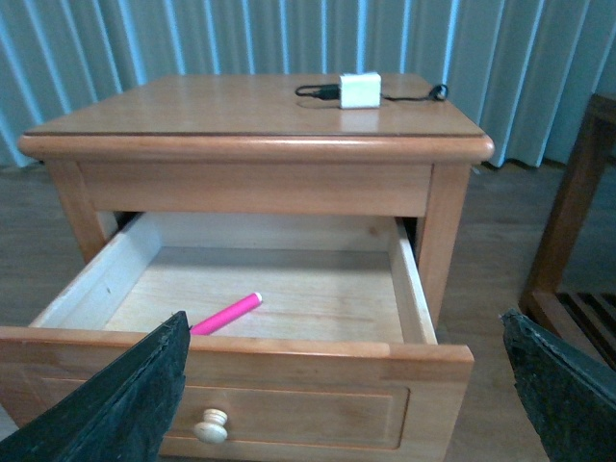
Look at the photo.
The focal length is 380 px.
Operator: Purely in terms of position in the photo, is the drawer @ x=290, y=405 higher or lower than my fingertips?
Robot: lower
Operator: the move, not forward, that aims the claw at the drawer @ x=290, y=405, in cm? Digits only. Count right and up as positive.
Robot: [-2.2, -17.8]
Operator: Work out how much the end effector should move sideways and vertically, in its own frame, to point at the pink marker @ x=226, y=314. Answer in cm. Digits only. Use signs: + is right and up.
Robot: [-9.9, -21.6]
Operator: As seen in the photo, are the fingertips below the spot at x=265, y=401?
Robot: no
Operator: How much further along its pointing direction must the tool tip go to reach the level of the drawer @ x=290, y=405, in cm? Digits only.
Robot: 10.4
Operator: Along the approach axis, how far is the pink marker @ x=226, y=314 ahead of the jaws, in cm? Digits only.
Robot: 24.6
